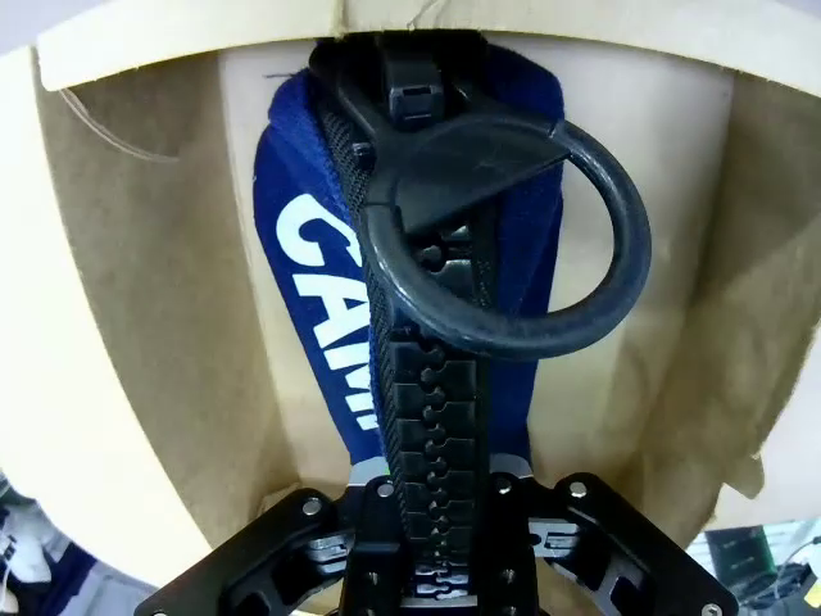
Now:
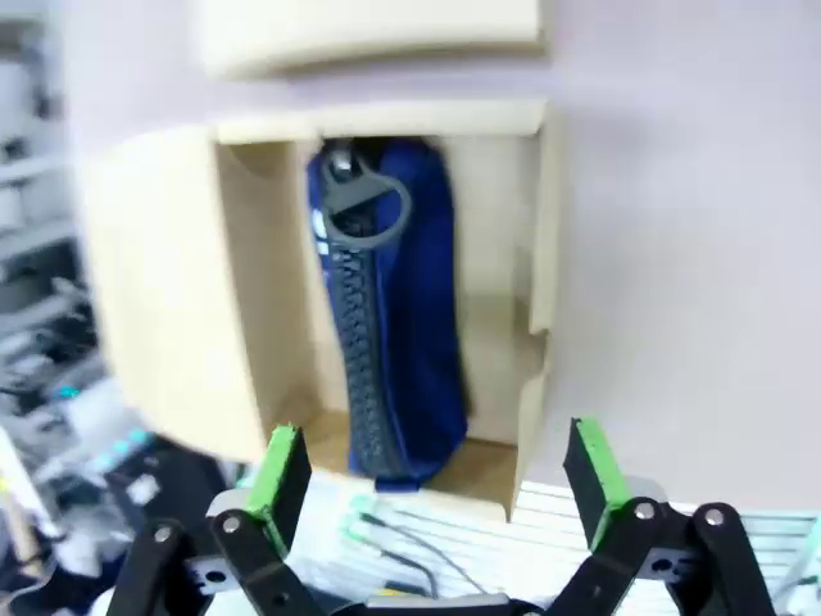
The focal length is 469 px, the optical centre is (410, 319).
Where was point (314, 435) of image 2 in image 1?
hidden
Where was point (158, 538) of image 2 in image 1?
on the gripper
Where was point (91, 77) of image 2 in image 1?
out of view
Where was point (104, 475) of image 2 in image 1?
hidden
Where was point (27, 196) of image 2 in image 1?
out of view
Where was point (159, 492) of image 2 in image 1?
hidden
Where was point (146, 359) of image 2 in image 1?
[29, 462]
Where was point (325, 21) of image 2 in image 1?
out of view
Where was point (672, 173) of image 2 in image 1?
out of view
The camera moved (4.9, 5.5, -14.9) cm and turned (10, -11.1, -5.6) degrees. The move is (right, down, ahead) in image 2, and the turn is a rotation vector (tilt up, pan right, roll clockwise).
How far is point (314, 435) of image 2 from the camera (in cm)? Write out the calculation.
Same point in image 1: hidden, so can't triangulate
Estimated depth: about 35.4 cm
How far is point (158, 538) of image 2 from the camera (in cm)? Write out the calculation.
Same point in image 1: it moves with the camera, so can't triangulate
Estimated depth: about 8.7 cm
